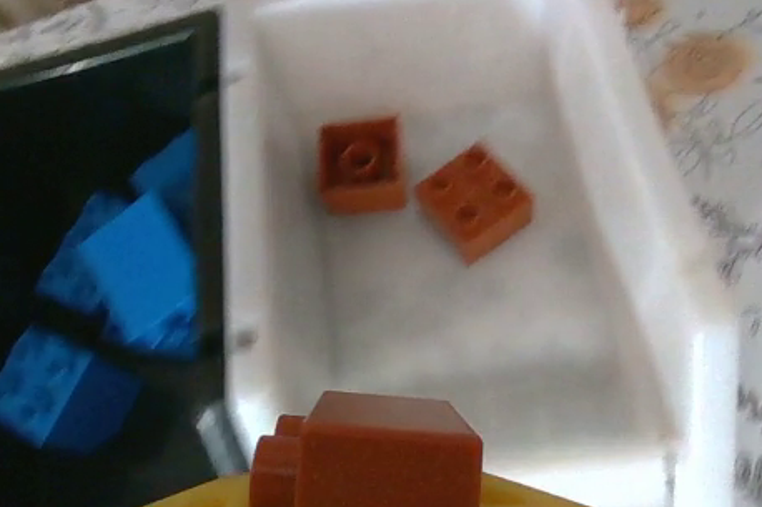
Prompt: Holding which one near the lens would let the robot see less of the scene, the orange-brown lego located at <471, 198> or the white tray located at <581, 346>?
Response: The white tray.

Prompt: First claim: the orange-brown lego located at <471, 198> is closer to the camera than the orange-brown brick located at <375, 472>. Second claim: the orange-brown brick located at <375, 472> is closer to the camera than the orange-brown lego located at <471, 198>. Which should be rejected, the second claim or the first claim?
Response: The first claim.

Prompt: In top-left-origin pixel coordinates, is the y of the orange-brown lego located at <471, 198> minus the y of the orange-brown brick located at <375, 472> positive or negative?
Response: Negative.

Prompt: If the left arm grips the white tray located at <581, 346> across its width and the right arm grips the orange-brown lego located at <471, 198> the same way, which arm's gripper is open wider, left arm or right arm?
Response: Left arm.

